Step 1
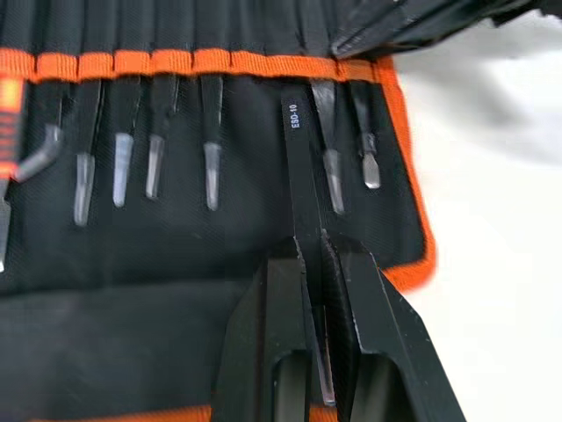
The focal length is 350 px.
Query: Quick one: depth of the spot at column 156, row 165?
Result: 13.7 centimeters.
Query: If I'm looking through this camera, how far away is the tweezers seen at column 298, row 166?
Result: 11.9 centimeters.
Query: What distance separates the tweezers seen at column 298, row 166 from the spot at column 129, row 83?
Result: 8.4 centimeters.
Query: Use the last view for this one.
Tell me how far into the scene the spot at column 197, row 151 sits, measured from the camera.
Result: 14.1 centimeters.
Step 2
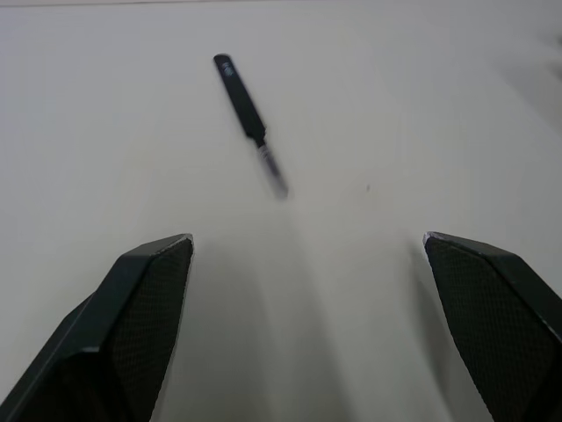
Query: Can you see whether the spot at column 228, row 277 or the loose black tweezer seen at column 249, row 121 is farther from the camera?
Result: The loose black tweezer seen at column 249, row 121.
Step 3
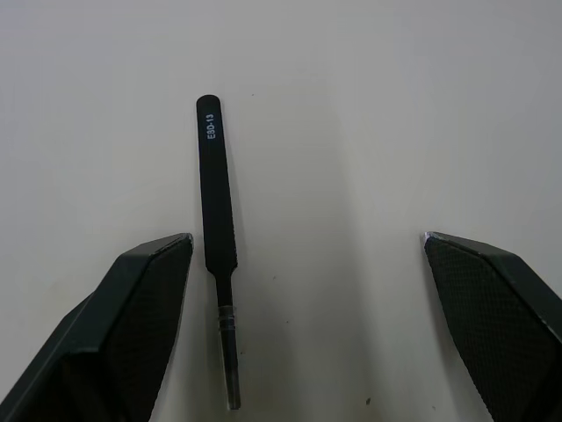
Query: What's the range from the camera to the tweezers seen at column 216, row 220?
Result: 10.2 centimeters.
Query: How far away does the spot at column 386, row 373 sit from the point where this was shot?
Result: 9.0 centimeters.
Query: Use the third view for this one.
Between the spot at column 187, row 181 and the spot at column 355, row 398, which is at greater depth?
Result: The spot at column 187, row 181.
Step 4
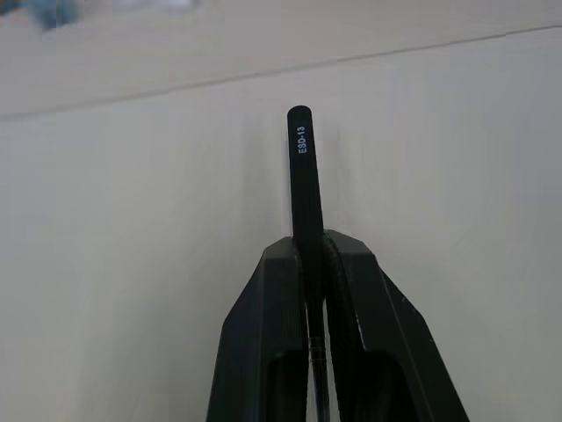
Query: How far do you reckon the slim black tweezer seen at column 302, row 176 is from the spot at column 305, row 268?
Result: 2.9 centimeters.
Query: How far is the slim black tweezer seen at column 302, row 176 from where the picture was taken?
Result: 10.3 centimeters.
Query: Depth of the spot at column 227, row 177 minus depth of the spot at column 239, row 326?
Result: 7.7 centimeters.
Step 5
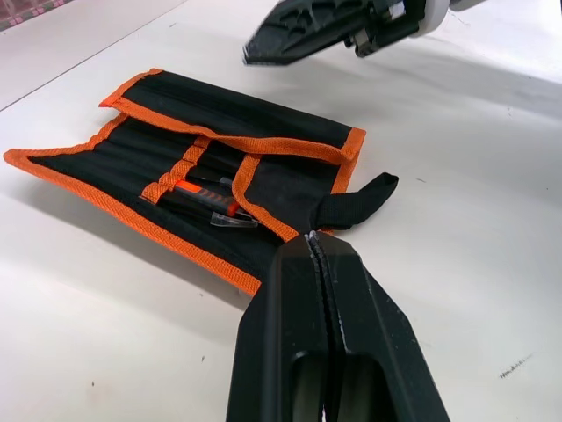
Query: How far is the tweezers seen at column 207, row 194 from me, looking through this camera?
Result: 19.1 centimeters.
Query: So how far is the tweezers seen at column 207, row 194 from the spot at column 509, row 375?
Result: 16.7 centimeters.
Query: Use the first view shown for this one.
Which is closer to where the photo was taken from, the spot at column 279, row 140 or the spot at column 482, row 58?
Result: The spot at column 279, row 140.
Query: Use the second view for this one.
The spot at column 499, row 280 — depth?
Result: 6.7 centimeters.
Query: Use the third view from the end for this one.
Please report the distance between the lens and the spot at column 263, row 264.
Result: 10.2 centimeters.
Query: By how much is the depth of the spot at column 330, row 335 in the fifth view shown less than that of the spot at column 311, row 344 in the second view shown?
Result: 3.2 centimeters.
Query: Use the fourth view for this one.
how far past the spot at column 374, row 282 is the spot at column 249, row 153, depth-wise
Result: 7.9 centimeters.
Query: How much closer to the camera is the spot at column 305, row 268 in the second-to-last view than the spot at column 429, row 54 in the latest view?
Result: 22.4 centimeters.
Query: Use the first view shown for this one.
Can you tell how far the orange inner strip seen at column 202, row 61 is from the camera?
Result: 14.9 centimeters.
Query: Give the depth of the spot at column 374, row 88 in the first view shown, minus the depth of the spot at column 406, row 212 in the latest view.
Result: -4.2 centimeters.
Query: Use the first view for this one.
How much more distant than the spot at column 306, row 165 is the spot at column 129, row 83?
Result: 2.6 centimeters.
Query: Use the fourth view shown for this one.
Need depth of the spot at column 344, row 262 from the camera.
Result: 7.2 centimeters.
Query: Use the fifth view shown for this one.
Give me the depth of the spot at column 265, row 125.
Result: 22.4 centimeters.
